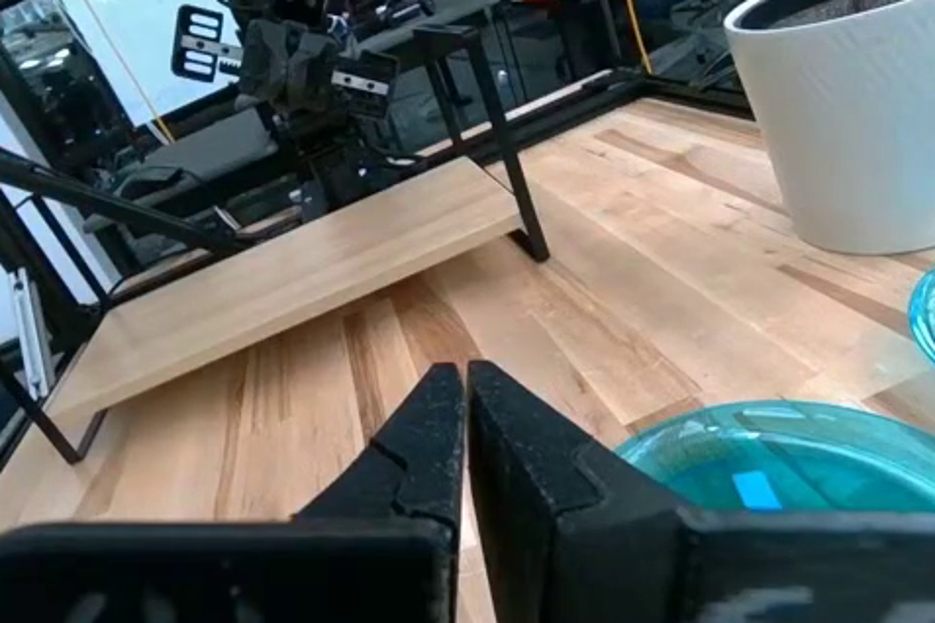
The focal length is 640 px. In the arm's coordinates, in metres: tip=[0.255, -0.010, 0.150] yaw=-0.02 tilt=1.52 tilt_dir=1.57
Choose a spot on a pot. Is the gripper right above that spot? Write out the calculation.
Pot: pixel (890, 91)
Where the gripper would land: below the image
Offset right in the image ≈ 0.214 m
Offset up in the image ≈ 0.214 m
Image right, in the arm's axes = (cos(yaw), sin(yaw)) = (cos(-0.02), sin(-0.02)) = (1.000, -0.020)
Image up, in the arm's axes = (-sin(yaw), cos(yaw)) = (0.020, 1.000)
Move = offset right × image right + offset up × image up = 0.214 × (1.000, -0.020) + 0.214 × (0.020, 1.000) = (0.218, 0.210) m
Goal = tip + move = (0.255, -0.010) + (0.218, 0.210) = (0.473, 0.200) m
Length of the move = √(0.218² + 0.210²) = 0.303 m
Lined up (within 0.02 m)? 0.303 ≥ 0.02, so no
